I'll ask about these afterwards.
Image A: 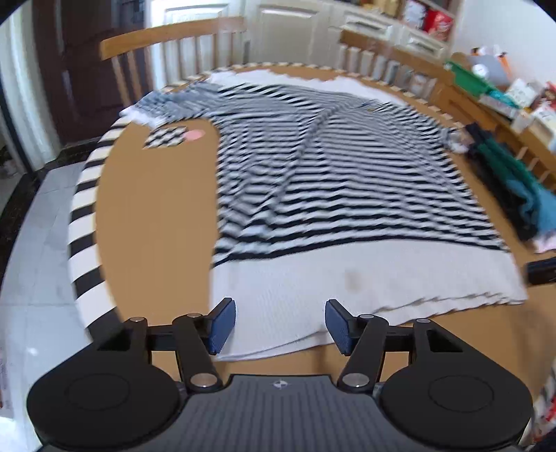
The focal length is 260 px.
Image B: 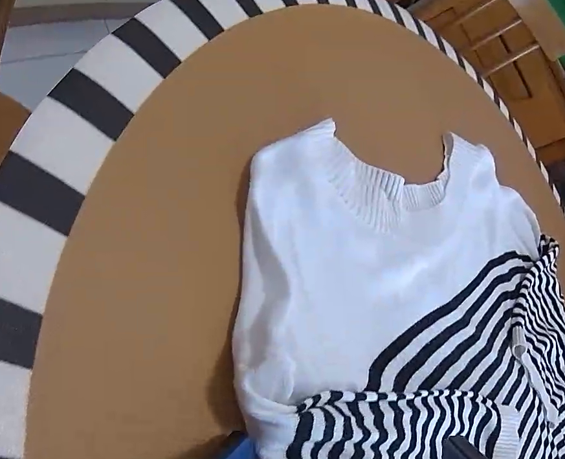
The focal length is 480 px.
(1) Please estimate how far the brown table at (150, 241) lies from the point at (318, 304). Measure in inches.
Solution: 2.7 inches
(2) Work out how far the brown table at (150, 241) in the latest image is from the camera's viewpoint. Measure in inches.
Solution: 6.9 inches
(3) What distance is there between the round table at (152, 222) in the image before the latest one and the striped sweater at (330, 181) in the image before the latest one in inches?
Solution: 7.5 inches
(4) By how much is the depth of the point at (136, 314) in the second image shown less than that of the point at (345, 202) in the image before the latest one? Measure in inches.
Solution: 4.0 inches
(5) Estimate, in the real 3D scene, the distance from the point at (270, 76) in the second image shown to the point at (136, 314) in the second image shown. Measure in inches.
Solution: 6.2 inches
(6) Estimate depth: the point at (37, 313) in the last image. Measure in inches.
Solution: 5.5 inches
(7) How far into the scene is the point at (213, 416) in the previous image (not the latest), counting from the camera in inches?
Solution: 1.9 inches
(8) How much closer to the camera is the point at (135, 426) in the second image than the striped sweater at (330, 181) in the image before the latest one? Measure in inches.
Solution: 5.4 inches
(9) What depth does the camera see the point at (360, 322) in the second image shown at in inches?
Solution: 8.0 inches
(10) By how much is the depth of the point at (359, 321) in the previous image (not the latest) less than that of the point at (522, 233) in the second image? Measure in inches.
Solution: 11.8 inches
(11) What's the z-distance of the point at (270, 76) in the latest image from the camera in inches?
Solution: 10.3 inches
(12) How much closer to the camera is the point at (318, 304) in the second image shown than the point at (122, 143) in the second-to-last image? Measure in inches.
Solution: 4.3 inches
